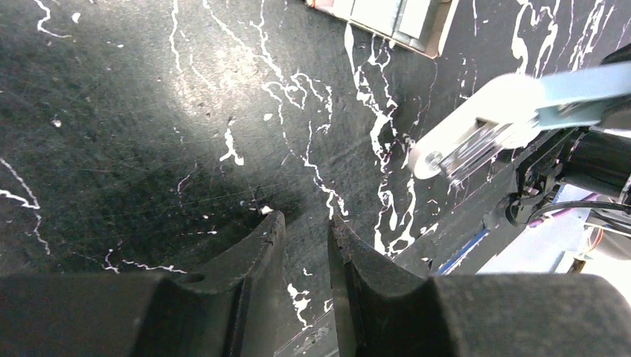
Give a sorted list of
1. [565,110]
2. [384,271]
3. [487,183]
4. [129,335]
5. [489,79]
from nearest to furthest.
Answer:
[129,335] < [384,271] < [565,110] < [489,79] < [487,183]

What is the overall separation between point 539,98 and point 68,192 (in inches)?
7.15

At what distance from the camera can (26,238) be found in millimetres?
97

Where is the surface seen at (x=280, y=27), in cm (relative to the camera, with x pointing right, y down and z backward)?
(-1.1, -5.7, -11.8)

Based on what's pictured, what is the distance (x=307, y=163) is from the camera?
15.0 cm

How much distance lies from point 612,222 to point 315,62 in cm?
74.0

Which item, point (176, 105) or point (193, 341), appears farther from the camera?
point (176, 105)

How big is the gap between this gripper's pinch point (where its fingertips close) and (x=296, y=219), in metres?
0.011

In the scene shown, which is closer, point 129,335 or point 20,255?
point 129,335

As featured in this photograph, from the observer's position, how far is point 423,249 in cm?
25.4

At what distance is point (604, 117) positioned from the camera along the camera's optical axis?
0.428 feet

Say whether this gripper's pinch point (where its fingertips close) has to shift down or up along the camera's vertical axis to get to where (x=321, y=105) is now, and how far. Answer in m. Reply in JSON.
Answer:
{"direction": "up", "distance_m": 0.051}

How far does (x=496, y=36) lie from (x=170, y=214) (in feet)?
0.708

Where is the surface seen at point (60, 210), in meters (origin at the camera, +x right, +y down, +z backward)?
(-0.078, 0.009, -0.099)

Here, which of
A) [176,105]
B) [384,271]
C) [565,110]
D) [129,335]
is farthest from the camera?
[565,110]

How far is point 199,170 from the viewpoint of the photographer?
121mm

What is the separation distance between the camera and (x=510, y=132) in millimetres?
146

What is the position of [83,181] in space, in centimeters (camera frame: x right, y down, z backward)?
(-7.1, 0.0, -10.0)

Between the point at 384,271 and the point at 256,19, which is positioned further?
the point at 256,19

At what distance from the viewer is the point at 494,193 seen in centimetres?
29.6

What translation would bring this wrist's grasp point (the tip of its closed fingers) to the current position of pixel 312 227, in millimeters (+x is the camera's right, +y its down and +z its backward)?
(4, 7, -20)

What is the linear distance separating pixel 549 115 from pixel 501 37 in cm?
9.0

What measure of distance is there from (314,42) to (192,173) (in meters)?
0.070

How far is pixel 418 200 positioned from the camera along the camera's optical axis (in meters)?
0.220

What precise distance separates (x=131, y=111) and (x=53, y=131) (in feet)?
0.069

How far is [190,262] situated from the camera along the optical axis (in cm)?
13.4

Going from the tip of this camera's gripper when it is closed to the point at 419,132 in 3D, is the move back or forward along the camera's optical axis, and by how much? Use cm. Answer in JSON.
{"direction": "forward", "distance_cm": 4.2}
